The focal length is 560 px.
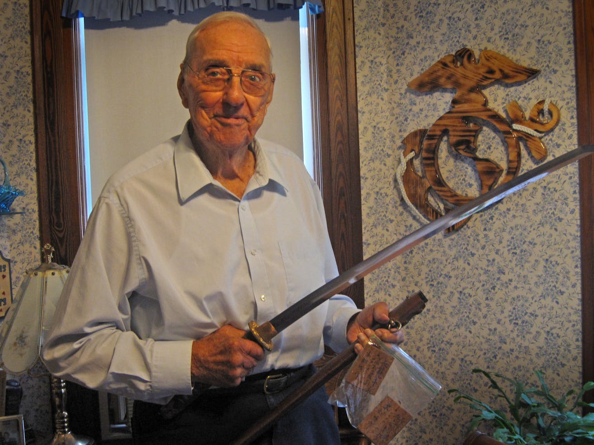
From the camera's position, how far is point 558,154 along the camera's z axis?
7.79 feet

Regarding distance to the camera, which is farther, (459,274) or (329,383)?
(459,274)

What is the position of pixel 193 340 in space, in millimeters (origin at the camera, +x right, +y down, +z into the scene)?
(-221, 252, 1183)

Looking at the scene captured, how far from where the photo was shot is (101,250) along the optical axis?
1.18 meters

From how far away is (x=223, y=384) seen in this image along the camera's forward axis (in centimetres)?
114

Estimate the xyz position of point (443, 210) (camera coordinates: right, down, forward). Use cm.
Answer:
(68, -5, 258)

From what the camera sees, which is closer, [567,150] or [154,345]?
[154,345]

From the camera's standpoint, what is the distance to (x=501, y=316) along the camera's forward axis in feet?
8.17

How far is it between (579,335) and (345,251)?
1.07 m

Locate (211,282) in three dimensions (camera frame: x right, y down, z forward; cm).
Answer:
(-19, 13, 122)

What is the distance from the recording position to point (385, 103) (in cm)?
265

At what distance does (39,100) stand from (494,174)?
2035mm

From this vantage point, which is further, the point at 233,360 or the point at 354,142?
the point at 354,142

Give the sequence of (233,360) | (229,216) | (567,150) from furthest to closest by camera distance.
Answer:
(567,150), (229,216), (233,360)

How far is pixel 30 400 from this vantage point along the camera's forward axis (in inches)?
94.8

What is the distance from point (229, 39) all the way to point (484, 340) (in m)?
1.87

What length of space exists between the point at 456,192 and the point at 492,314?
58cm

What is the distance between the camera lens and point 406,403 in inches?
44.1

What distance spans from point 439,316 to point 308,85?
1.26 m

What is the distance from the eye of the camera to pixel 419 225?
263 cm

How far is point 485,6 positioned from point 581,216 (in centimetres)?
101

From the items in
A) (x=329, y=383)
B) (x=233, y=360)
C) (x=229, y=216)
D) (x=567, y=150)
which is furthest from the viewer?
(x=567, y=150)

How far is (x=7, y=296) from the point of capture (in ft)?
7.58
